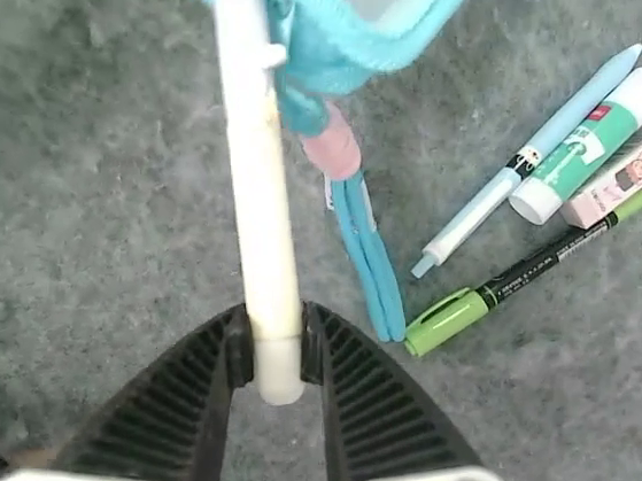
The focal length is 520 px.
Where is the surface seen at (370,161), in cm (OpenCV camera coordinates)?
(2.2, -3.5, 23.1)

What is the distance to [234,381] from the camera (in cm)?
11.6

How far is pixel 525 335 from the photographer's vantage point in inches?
9.96

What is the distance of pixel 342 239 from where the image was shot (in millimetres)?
234

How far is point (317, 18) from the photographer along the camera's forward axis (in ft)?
0.411

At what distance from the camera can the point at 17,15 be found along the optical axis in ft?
0.668

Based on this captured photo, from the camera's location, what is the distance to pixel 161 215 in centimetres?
22.1

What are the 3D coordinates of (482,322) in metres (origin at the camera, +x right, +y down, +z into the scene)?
(0.077, 0.039, 0.249)

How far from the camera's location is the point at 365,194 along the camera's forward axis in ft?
0.758

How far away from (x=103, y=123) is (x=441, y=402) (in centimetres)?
19.8

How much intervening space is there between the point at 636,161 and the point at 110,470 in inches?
9.85

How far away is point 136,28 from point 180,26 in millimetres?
18

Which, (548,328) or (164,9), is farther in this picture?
(548,328)

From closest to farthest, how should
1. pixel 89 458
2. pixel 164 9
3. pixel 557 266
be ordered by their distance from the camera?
pixel 89 458
pixel 164 9
pixel 557 266

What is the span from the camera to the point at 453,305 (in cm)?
23.8

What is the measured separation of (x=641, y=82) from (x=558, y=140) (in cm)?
4.4

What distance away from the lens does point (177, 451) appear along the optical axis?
8.5 centimetres

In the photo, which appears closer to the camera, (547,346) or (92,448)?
(92,448)

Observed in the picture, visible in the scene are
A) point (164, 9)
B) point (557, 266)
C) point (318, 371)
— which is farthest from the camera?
point (557, 266)

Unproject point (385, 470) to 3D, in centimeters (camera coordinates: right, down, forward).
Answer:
(1.0, 3.7, 8.3)

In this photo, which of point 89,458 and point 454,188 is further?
point 454,188

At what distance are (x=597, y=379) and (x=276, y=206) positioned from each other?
215 millimetres
